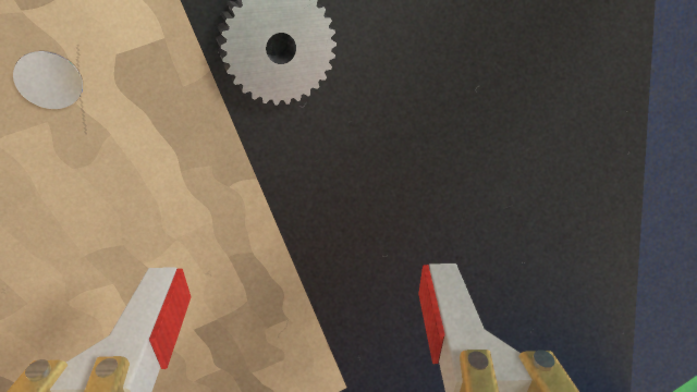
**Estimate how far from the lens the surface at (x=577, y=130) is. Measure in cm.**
roughly 29.1 cm

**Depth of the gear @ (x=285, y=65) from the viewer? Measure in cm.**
roughly 18.3 cm

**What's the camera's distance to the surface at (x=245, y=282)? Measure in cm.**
roughly 25.3 cm

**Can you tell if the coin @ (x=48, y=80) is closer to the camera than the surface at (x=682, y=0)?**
yes

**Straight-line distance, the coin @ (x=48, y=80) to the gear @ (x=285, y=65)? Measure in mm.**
roughly 89 mm

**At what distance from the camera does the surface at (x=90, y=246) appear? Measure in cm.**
roughly 20.7 cm

